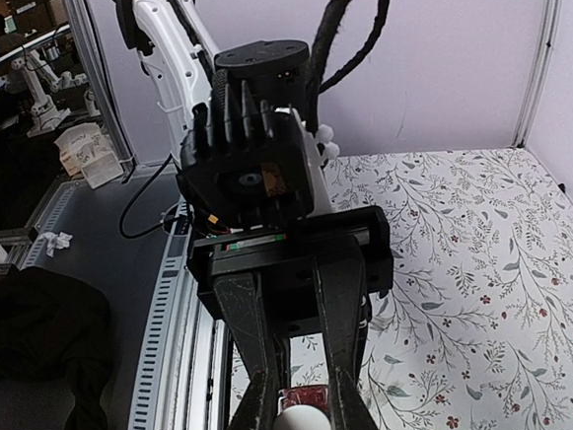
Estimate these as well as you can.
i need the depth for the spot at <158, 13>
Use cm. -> About 28.6 centimeters from the camera.
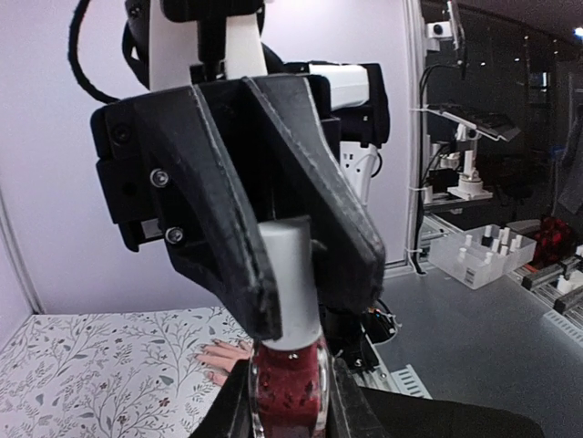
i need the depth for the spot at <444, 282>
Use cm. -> About 65.1 centimeters from the camera.
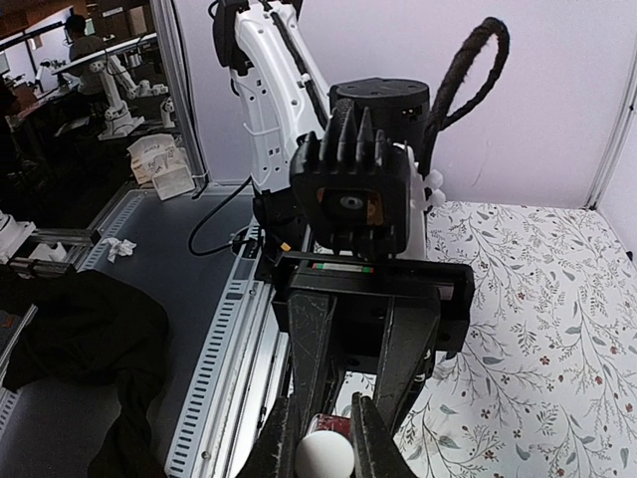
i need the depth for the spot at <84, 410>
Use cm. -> About 38.0 centimeters from the camera.
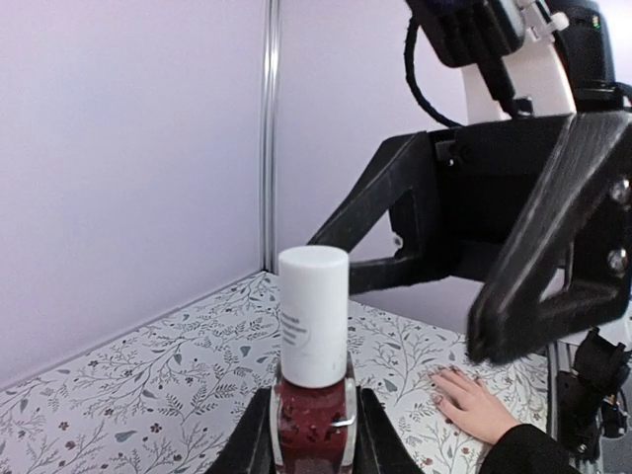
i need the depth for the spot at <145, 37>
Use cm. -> About 49.4 centimeters from the camera.
